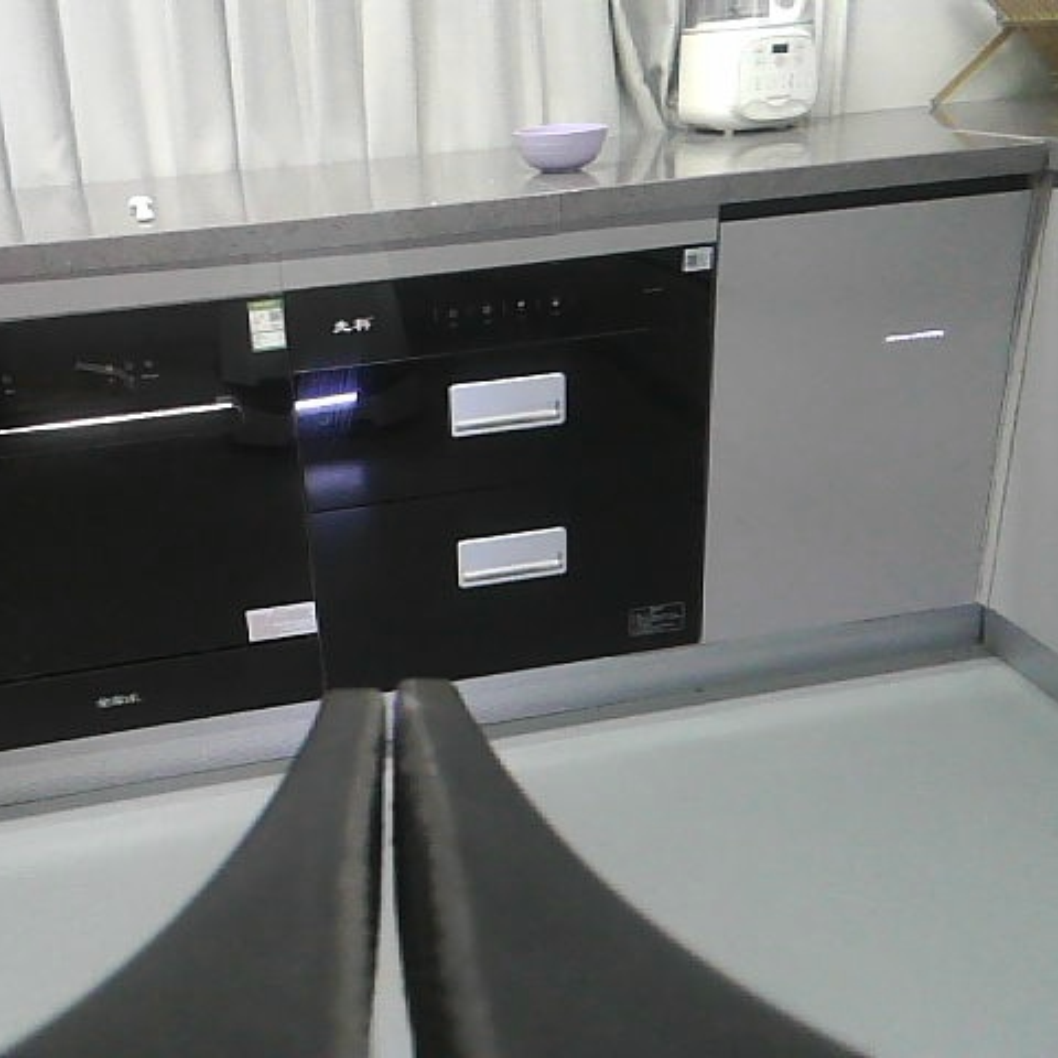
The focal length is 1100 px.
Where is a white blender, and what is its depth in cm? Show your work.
Pixel: (746, 49)
Endpoints: (679, 66), (816, 66)
Span in pixels = 816 - 679 = 137 px
Real span ~ 21.9 cm
Depth = focal length * real span / span in pixels = 1100 * 21.9 / 137 = 175.8 cm
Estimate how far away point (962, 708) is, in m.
1.680
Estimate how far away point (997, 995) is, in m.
1.189
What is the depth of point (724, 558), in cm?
166.2
